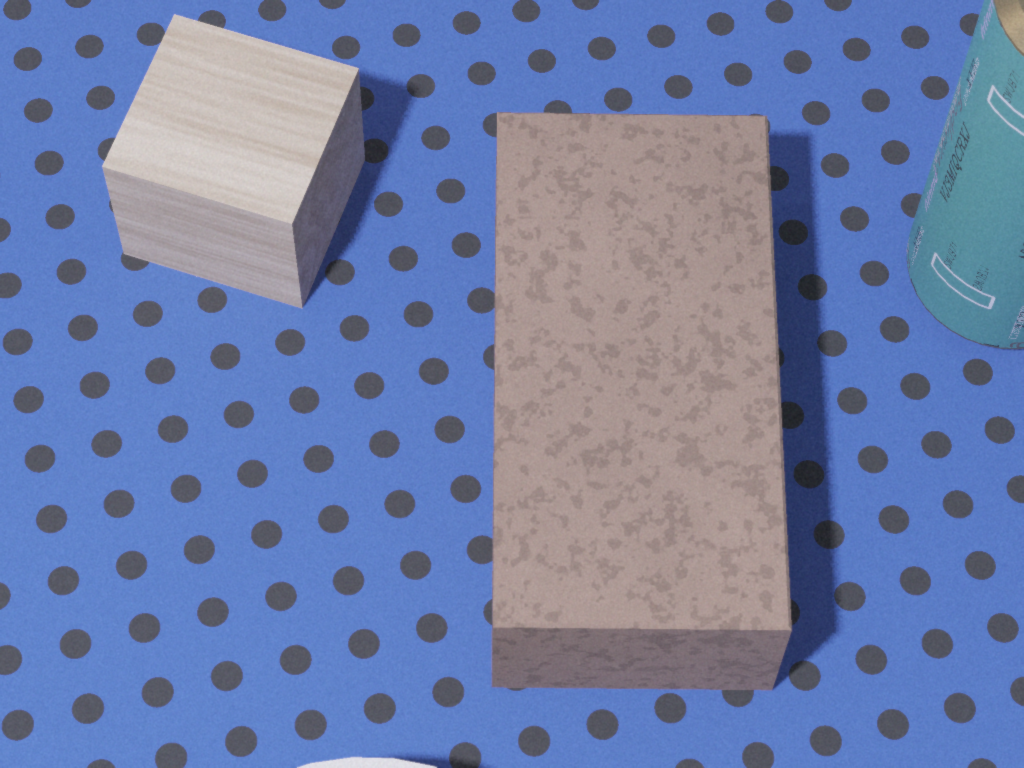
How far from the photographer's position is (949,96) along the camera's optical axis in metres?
0.72

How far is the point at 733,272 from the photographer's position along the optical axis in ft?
2.10

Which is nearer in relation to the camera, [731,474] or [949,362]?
[731,474]

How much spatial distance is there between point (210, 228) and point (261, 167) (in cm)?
2.3

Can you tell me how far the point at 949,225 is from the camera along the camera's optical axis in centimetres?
64.3

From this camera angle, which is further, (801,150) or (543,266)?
(801,150)

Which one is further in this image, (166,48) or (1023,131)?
(166,48)

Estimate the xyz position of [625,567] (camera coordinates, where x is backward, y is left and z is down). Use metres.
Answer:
(-0.603, -0.027, 0.044)

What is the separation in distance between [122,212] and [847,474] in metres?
0.20

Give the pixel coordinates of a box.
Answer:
(636, 405)

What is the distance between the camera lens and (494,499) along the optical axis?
0.61 meters

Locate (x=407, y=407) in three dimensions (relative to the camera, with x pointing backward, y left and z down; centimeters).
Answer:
(-67.0, 2.8, 0.6)

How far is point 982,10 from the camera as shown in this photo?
58.9 cm

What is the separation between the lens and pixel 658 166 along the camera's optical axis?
2.140 feet

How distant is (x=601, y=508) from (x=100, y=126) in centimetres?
19.7

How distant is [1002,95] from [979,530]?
0.419ft

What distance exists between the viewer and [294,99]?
658 mm

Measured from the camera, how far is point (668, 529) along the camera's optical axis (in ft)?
1.99
